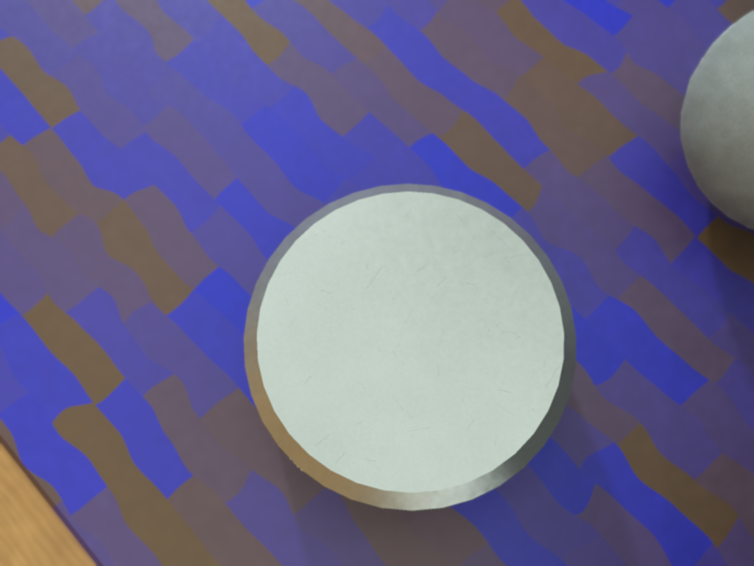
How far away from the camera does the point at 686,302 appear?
0.755ft

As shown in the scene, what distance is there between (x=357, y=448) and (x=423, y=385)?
2.2 cm

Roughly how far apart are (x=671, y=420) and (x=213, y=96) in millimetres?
173

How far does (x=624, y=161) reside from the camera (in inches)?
9.58

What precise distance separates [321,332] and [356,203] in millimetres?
36

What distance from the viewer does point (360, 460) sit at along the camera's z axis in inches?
7.24

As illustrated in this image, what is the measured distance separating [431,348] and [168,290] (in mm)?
88

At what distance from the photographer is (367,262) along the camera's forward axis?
0.20m

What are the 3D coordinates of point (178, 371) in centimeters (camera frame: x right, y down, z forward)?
(-5.8, 2.6, 22.6)

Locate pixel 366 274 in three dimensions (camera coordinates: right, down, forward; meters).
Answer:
(-0.003, -0.002, 0.197)

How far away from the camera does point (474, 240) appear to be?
0.20 m

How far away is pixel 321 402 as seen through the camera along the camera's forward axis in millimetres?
188

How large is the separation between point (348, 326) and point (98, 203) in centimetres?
10.0

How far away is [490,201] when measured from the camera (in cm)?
24.0

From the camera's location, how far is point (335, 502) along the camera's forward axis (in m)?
0.21

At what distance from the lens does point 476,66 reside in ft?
0.83

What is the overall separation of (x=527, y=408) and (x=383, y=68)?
4.97 inches

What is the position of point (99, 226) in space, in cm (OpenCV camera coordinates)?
(-8.6, -1.8, 23.9)
